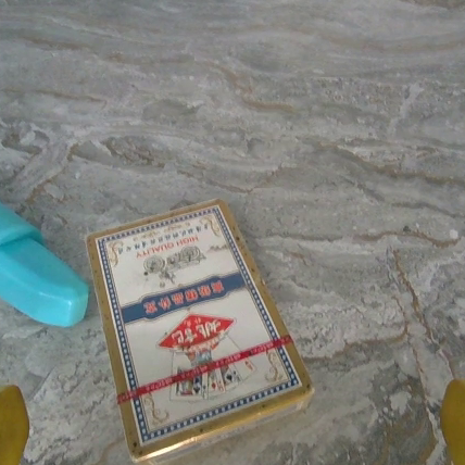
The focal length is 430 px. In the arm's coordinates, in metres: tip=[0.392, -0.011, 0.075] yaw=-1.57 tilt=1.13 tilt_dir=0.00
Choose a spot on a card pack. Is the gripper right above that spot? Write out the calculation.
Card pack: at (197, 325)
Spot straight below the gripper: (235, 463)
Error right in the image ≈ -0.012 m
Error up in the image ≈ 0.039 m
Image right, in the arm's axes = (cos(yaw), sin(yaw)) = (cos(-1.57), sin(-1.57)) = (0.001, -1.000)
Image up, in the arm's axes = (-sin(yaw), cos(yaw)) = (1.000, 0.001)
Move = error right × image right + error up × image up = -0.012 × (0.001, -1.000) + 0.039 × (1.000, 0.001) = (0.039, 0.012) m
Target = tip + move = (0.392, -0.011) + (0.039, 0.012) = (0.431, 0.001) m
Distance to move = √(0.039² + 0.012²) = 0.041 m
Lined up (within 0.02 m)? 0.041 ≥ 0.02, so no
